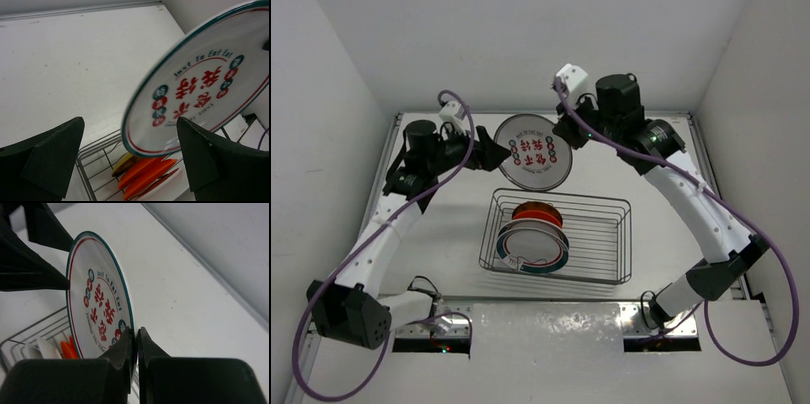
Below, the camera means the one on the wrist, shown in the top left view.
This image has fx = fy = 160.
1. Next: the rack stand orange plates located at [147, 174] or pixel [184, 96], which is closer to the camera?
pixel [184, 96]
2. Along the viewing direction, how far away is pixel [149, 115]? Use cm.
roughly 16.7 centimetres
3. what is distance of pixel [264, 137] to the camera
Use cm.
roughly 71.1 centimetres
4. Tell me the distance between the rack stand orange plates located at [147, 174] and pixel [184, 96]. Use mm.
roughly 199 millimetres
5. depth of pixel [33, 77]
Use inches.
roughly 16.1 inches
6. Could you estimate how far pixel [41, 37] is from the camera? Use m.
roughly 0.460 metres
